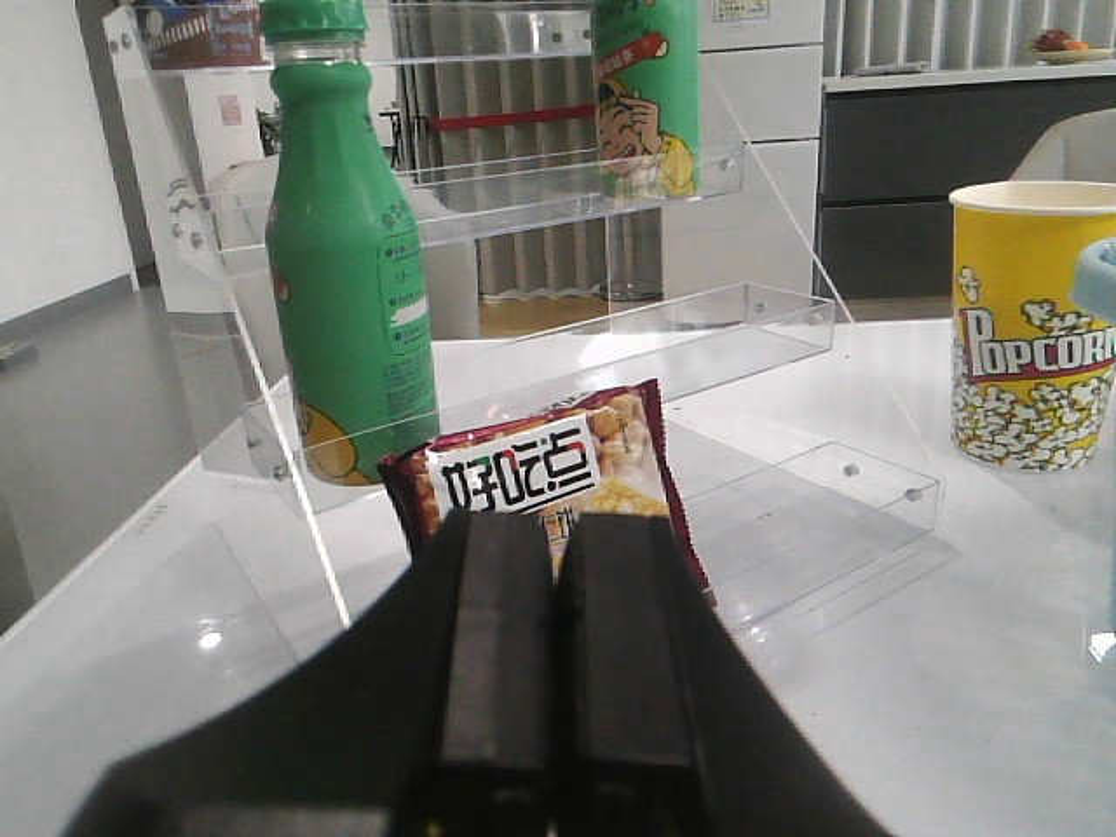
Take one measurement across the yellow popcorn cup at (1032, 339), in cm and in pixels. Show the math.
True size ~ 19.8 cm
Edges: (1032, 182), (1032, 471)
Size in the image = 471 - 182 = 289 px
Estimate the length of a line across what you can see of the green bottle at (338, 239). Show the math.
True size ~ 6.4 cm
Edges: (268, 250), (418, 227)
Size in the image = sqrt((418 - 268)**2 + (250 - 227)**2) = 152 px
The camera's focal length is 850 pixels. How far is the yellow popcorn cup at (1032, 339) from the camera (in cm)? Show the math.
Depth = focal length * true size / size in the image = 850 * 19.8 / 289 = 58.2 cm
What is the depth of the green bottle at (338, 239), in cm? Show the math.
Depth = focal length * true size / size in the image = 850 * 6.4 / 152 = 35.8 cm
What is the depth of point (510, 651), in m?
0.085
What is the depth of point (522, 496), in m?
0.370
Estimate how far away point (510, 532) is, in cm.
10.9
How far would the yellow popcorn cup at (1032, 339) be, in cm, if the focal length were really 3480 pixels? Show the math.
Depth = focal length * true size / size in the image = 3480 * 19.8 / 289 = 238.4 cm
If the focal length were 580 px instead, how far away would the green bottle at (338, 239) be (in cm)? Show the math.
Depth = focal length * true size / size in the image = 580 * 6.4 / 152 = 24.4 cm
